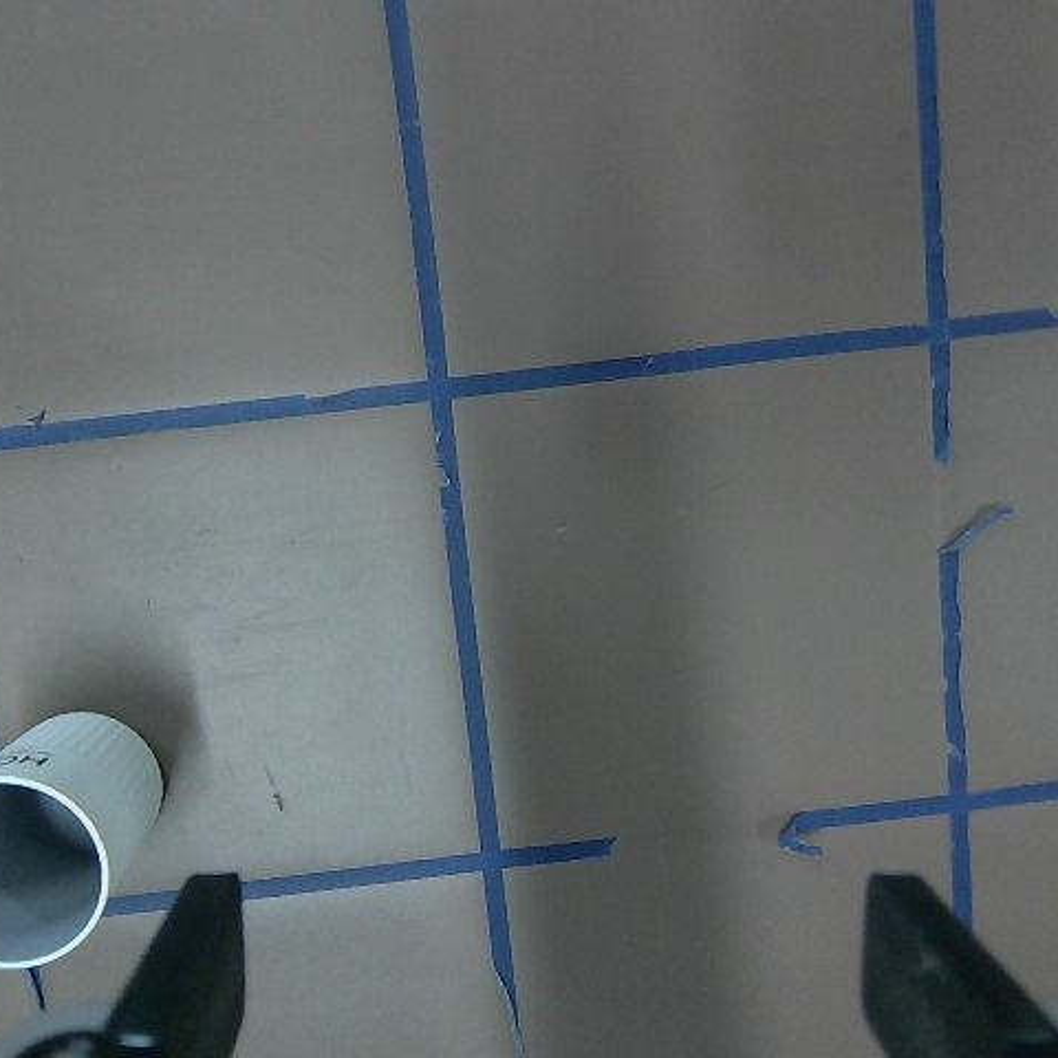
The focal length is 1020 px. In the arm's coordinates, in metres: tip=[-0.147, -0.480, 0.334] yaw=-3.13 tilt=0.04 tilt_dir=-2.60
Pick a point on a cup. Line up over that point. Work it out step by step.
Cup: at (16, 854)
Where the gripper would land: (473, 588)
Gap right in the image ≈ -0.217 m
Gap up in the image ≈ -0.116 m
Image right, in the arm's axes = (cos(yaw), sin(yaw)) = (cos(-3.13), sin(-3.13)) = (-1.000, -0.012)
Image up, in the arm's axes = (-sin(yaw), cos(yaw)) = (0.012, -1.000)
Move = gap right × image right + gap up × image up = -0.217 × (-1.000, -0.012) + (-0.116) × (0.012, -1.000) = (0.216, 0.119) m
Goal = tip + move = (-0.147, -0.480) + (0.216, 0.119) = (0.069, -0.361) m
Length of the move = √(0.216² + 0.119²) = 0.247 m
Lined up to begin with (within 0.02 m)? 0.247 ≥ 0.02, so no
